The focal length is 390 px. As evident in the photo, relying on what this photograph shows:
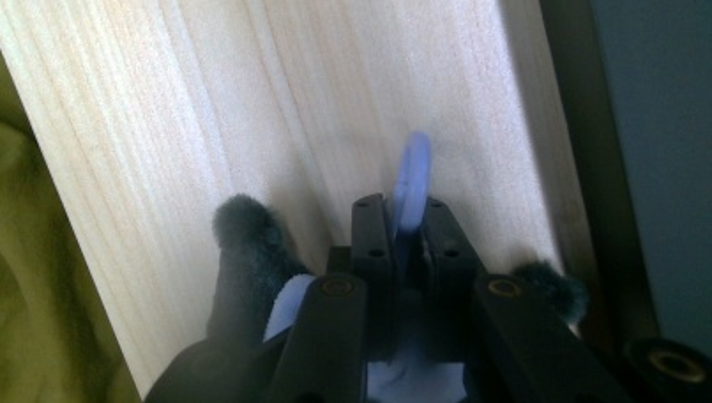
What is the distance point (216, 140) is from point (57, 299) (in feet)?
0.447

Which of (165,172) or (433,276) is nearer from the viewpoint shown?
(433,276)

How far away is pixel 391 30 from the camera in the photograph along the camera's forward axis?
100mm

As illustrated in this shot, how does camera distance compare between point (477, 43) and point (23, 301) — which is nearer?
point (477, 43)

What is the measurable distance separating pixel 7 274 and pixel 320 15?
196mm

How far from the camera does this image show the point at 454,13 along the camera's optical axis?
9.7 centimetres

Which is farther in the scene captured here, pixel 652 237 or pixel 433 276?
pixel 652 237

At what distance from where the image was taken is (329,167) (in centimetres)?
11.0

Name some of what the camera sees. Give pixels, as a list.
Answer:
- blue ring (412, 181)

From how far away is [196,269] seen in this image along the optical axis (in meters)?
0.124

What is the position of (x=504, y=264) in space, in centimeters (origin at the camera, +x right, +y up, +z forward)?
(4.1, -1.7, 10.5)

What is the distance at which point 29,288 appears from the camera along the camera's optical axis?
17.8cm

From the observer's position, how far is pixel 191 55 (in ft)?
0.363

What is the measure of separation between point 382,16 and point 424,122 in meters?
0.030

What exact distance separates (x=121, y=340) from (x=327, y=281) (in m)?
0.105

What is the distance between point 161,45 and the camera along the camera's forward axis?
4.39 inches

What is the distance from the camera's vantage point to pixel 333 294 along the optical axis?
0.068m

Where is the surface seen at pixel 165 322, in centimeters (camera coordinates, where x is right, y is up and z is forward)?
(-6.4, -4.1, 13.0)
